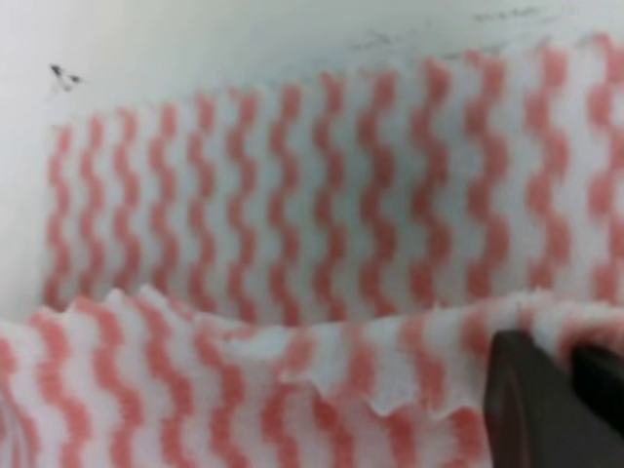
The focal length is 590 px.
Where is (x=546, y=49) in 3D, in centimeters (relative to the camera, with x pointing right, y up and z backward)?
(6.4, 5.3, -15.7)

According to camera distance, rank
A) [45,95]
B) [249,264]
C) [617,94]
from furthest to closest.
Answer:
[45,95] > [249,264] > [617,94]

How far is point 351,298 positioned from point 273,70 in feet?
0.248

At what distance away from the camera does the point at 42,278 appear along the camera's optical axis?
0.210 metres

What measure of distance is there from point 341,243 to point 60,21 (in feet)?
0.460

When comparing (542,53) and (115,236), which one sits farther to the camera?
(115,236)

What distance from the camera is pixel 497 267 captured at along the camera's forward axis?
0.154m

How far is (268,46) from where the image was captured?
0.188 metres

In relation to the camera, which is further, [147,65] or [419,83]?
[147,65]

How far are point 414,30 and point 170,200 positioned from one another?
0.299 ft

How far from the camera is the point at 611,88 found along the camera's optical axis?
14.9cm

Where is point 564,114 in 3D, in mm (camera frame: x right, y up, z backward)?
(67, 35, -153)

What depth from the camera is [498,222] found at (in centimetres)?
15.5

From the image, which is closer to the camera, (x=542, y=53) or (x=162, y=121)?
(x=542, y=53)

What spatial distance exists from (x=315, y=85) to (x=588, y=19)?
0.075m

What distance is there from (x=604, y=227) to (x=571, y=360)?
0.050 meters

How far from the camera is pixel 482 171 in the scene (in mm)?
158

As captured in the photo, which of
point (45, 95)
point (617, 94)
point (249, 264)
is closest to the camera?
point (617, 94)

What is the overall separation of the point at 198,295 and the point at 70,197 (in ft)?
0.210

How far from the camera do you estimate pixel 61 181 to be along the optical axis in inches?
8.33

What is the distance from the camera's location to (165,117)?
7.79 inches

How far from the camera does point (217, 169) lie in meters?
0.188

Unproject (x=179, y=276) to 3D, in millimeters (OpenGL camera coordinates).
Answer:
(-38, -8, -188)
